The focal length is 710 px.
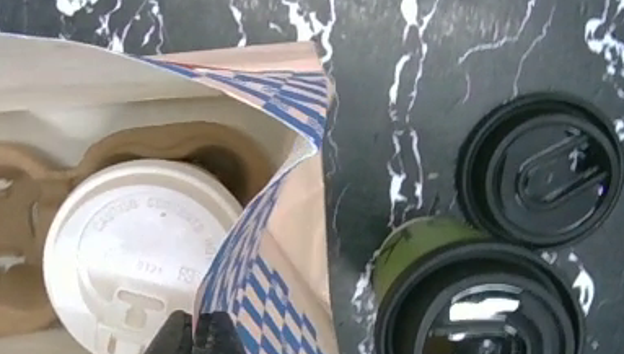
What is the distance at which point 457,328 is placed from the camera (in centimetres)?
29.7

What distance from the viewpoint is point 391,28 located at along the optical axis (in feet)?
1.30

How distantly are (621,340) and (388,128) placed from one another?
19.1 centimetres

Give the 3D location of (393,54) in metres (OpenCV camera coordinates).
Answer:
(0.042, -0.065, 0.397)

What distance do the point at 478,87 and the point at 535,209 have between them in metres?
0.07

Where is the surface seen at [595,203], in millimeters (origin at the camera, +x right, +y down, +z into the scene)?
(151, 15, 400)

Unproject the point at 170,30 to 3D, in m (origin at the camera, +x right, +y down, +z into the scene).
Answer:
(-0.078, -0.079, 0.387)

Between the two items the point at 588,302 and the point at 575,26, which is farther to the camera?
the point at 588,302

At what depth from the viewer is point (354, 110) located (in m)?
0.40

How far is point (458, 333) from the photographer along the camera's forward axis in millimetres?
298

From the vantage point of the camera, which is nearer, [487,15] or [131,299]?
[131,299]

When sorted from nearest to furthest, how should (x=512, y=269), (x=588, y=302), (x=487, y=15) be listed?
(x=512, y=269), (x=487, y=15), (x=588, y=302)

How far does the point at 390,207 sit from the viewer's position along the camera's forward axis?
1.352 ft

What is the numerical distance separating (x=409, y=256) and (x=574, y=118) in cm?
12.4

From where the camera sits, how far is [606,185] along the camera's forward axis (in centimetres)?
39.7

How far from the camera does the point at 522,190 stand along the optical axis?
39.5 cm

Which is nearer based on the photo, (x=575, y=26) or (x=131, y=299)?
(x=131, y=299)

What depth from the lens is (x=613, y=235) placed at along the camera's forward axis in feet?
1.39

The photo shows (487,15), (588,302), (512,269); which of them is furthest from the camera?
(588,302)

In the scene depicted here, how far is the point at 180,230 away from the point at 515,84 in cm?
22.0

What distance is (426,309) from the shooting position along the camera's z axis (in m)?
0.29

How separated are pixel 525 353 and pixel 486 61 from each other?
16.8cm
